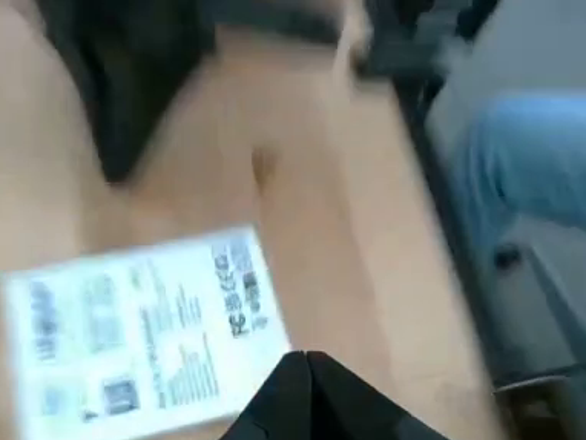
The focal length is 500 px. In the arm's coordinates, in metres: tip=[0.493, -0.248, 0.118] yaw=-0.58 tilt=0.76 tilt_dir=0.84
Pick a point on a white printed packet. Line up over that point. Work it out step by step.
White printed packet: pixel (151, 339)
Going straight down, the gripper lands at: (243, 427)
Error right in the image ≈ -0.041 m
Error up in the image ≈ 0.037 m
Image right, in the arm's axes = (cos(yaw), sin(yaw)) = (cos(-0.58), sin(-0.58)) = (0.836, -0.548)
Image up, in the arm's axes = (-sin(yaw), cos(yaw)) = (0.548, 0.836)
Move = error right × image right + error up × image up = -0.041 × (0.836, -0.548) + 0.037 × (0.548, 0.836) = (-0.014, 0.053) m
Target = tip + move = (0.493, -0.248) + (-0.014, 0.053) = (0.479, -0.195) m
Distance to move = √((-0.014)² + 0.053²) = 0.055 m
Lined up before moving (within 0.02 m)? 0.055 ≥ 0.02, so no
